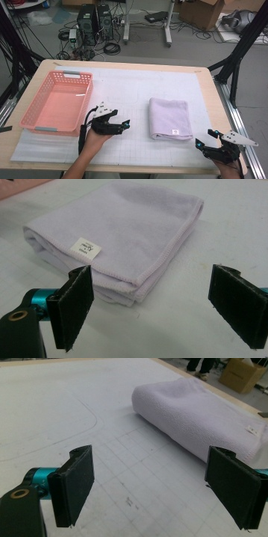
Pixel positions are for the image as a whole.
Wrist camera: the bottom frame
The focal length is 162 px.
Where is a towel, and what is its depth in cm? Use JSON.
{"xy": [199, 417], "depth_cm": 21.4}
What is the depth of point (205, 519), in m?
0.166
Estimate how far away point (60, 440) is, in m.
0.201
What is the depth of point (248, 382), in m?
2.254
